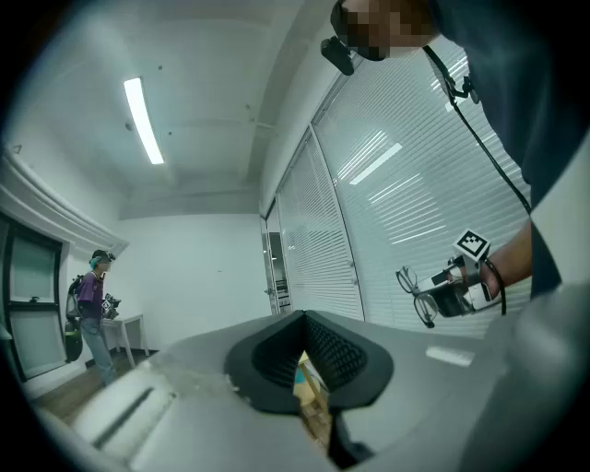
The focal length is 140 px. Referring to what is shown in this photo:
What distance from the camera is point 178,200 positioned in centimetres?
222.2

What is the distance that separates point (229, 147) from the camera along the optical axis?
206.6 cm

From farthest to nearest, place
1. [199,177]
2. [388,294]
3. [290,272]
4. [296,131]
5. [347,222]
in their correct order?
[199,177] → [290,272] → [296,131] → [347,222] → [388,294]

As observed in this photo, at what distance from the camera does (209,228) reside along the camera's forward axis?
232.9 cm

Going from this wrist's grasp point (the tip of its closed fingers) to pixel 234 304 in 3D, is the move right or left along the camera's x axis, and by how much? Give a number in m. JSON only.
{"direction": "left", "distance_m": 1.080}

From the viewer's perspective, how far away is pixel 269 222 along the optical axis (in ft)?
9.213

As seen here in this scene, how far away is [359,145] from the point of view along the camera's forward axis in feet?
2.096

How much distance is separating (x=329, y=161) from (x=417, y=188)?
609mm

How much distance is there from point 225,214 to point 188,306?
178.9 centimetres

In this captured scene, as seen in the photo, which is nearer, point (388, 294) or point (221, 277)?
point (388, 294)

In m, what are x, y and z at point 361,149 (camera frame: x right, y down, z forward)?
(0.346, -0.466, 0.636)

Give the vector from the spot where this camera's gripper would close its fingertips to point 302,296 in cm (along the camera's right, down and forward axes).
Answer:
(5.0, 57.1, 127.0)

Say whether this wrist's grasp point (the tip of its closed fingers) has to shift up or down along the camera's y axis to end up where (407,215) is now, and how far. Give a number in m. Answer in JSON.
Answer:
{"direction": "up", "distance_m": 0.140}

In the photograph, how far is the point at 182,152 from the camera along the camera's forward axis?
1.789 meters

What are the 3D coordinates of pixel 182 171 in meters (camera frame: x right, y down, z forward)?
(-2.295, -1.303, 2.183)

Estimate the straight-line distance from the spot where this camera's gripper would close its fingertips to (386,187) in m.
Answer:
0.649

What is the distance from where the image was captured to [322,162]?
0.955 m

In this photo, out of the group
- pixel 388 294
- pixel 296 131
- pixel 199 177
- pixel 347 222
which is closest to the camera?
pixel 388 294

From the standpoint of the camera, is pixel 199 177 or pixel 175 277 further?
pixel 199 177

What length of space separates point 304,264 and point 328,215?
577 millimetres

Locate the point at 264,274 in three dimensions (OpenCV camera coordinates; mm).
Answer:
(-615, 702, 2496)

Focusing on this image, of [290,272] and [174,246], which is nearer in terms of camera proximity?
[290,272]

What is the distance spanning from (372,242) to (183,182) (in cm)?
344.6

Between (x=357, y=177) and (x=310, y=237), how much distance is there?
25.45 inches

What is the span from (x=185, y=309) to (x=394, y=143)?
3.066 meters

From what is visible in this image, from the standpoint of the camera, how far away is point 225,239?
7.864ft

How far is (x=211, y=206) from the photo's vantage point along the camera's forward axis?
8.128 feet
